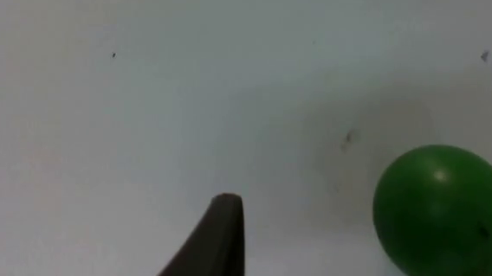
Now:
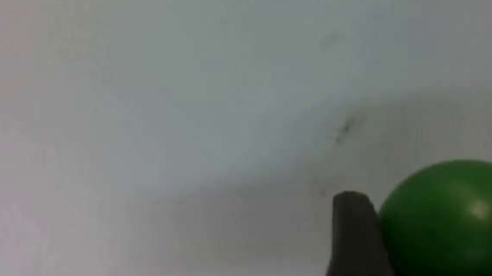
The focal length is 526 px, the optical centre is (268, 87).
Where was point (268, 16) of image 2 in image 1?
[288, 63]
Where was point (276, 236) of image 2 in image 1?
[309, 225]
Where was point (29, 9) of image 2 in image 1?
[122, 75]
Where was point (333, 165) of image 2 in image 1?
[346, 169]
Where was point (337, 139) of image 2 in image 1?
[348, 149]
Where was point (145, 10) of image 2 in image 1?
[200, 68]
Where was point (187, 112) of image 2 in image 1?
[235, 138]
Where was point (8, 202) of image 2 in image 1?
[116, 211]
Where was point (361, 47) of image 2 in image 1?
[359, 79]
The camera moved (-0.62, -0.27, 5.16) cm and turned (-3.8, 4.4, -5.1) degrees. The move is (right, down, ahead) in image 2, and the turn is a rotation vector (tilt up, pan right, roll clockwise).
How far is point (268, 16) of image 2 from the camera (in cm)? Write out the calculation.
In image 1: (288, 63)
Lens distortion: small
With the camera's turn undone = (288, 63) rotated by (3.8, -4.4, 5.1) degrees = (251, 28)
Disparity in x = 251 - 268 = -17 px
Pixels from centre = 251 - 268 = -17 px
Depth = (focal length × move right - pixels from centre × move ahead) / disparity = (526 × (-0.62) - (-17) × 5.16) / (-17) = (-326.12 - (-87.72)) / (-17) = -238.4 / (-17) = 14.0 cm
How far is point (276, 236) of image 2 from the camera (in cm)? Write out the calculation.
In image 1: (309, 225)
Lens distortion: small
With the camera's turn undone = (309, 225) rotated by (3.8, -4.4, 5.1) degrees = (258, 189)
Disparity in y = 189 - 236 = -47 px
Pixels from centre = 189 - 87 = 102 px
Depth = (focal length × move down - pixels from centre × move ahead) / disparity = (526 × (-0.27) - 102 × 5.16) / (-47) = (-142.02 - 526.32) / (-47) = -668.34 / (-47) = 14.2 cm
